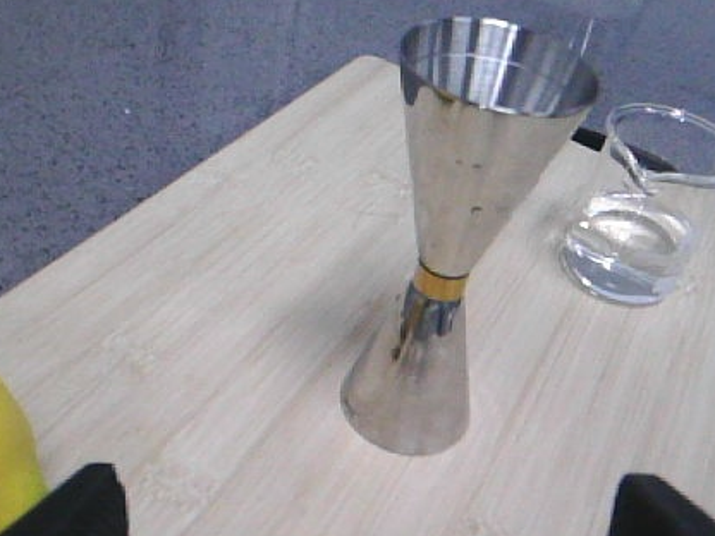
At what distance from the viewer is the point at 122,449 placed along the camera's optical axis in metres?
0.23

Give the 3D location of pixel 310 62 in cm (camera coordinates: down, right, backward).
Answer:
(-11.4, -2.6, -47.6)

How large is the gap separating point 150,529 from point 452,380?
9.2cm

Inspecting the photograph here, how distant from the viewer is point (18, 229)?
0.33 meters

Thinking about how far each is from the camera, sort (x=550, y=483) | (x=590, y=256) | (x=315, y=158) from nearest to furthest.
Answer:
(x=550, y=483)
(x=590, y=256)
(x=315, y=158)

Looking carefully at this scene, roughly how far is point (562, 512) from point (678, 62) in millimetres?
409

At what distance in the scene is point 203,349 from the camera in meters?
0.27

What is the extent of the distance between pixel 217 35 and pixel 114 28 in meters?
0.06

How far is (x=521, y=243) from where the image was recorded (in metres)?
0.34

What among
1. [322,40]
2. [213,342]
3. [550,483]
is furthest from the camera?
[322,40]

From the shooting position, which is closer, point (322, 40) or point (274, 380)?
point (274, 380)

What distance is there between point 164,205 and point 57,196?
5.2 cm

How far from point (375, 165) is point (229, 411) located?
15.5 cm

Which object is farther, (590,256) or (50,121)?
(50,121)

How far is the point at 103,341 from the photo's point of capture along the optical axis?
26.3 cm

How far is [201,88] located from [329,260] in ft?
0.54

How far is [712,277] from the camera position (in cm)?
34.6

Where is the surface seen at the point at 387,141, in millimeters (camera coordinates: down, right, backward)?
(-57, 14, -386)

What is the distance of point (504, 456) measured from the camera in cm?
25.5

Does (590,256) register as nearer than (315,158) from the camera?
Yes

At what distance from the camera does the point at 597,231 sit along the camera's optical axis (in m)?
0.32

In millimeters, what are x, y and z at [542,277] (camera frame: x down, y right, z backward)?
(4, 72, -328)

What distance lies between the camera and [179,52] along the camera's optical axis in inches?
18.09
